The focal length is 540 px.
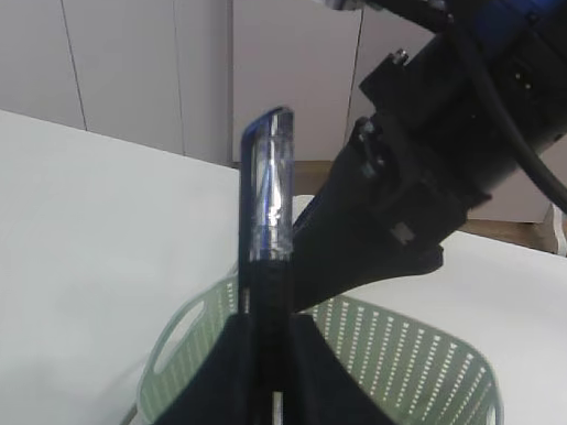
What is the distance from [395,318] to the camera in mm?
397

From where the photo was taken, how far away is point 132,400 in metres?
0.436

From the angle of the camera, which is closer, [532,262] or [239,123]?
[532,262]

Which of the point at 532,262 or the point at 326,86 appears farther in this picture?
the point at 326,86

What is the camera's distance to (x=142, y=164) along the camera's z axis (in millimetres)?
729

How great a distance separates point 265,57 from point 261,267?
1.717 meters

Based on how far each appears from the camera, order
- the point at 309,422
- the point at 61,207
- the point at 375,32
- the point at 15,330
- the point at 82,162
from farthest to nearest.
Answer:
the point at 375,32, the point at 82,162, the point at 61,207, the point at 15,330, the point at 309,422

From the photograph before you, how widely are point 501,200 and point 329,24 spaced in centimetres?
78.8

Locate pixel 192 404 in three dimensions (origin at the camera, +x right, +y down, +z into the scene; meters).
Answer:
(-0.014, 0.029, 0.081)

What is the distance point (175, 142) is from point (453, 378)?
1324 mm

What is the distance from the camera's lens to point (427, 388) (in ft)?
1.343

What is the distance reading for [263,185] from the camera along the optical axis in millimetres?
122

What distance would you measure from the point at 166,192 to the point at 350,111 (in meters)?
1.242

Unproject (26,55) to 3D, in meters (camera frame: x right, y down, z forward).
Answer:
(-0.478, -0.292, 0.998)

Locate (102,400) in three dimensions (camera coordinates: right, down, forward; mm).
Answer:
(-146, 151, 434)

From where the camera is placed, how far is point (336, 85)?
70.16 inches

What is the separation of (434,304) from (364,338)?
0.488 feet

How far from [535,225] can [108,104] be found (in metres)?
1.427

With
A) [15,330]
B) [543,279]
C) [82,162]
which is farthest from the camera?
[82,162]

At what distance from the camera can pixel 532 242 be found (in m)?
1.820

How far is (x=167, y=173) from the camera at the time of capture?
0.714 m

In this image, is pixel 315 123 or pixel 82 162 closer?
pixel 82 162

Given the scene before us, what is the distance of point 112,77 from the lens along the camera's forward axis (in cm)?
124.4
